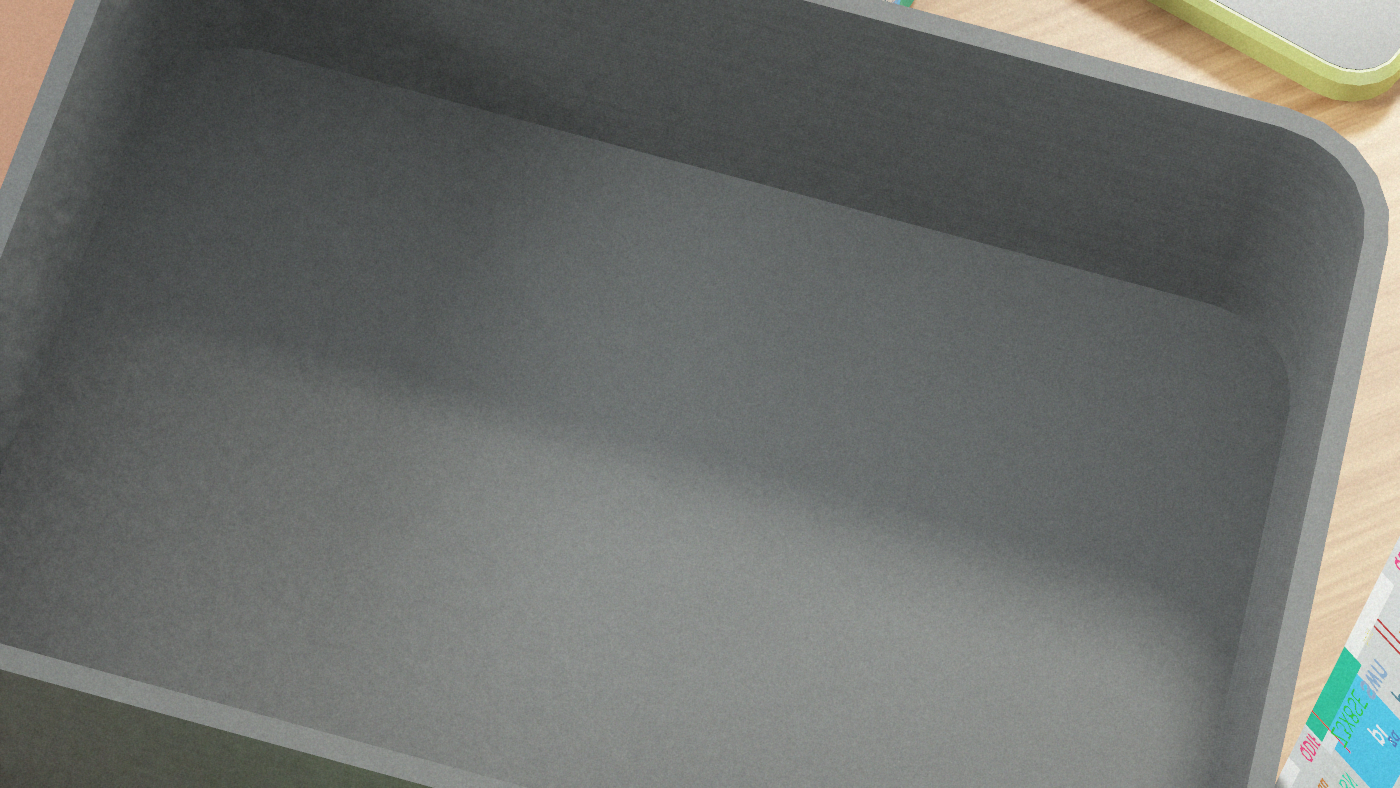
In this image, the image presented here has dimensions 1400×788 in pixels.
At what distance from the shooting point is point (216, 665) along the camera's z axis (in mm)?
680

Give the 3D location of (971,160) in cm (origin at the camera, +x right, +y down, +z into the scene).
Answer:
(4.2, -3.7, 70.8)

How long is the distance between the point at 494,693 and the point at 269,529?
44 mm

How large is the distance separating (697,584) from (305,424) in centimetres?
6.6

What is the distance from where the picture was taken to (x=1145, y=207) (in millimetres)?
707

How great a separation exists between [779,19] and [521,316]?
65 mm

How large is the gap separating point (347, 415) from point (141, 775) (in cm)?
8.6

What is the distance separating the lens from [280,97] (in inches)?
28.69

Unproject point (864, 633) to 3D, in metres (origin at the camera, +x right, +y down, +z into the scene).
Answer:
(0.025, 0.037, 0.692)

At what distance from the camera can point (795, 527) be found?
700mm

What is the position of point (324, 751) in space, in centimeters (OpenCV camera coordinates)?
(-5.1, 4.9, 61.6)

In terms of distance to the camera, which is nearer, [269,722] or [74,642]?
[269,722]

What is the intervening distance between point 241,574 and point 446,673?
0.115ft

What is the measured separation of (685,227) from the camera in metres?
0.72

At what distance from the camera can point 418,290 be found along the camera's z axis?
714mm

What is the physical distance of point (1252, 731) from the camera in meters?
0.64

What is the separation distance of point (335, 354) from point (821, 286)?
7.8cm

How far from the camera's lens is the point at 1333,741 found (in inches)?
23.99

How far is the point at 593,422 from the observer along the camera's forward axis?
0.70 meters
